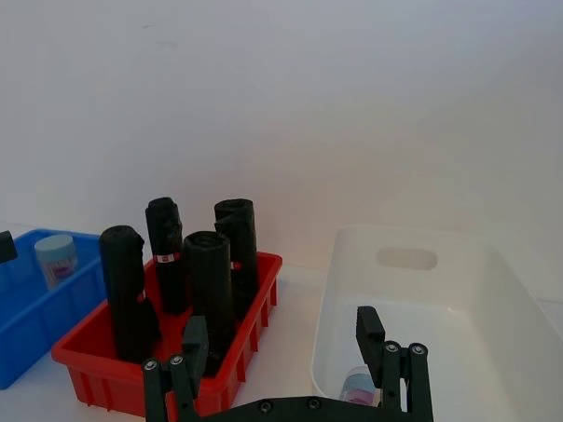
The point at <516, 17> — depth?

Approximately 16.5 in.

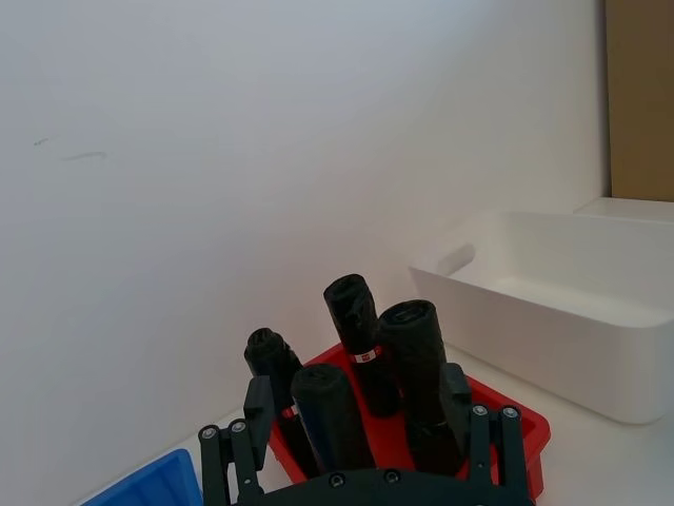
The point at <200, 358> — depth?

Approximately 19.7 in.

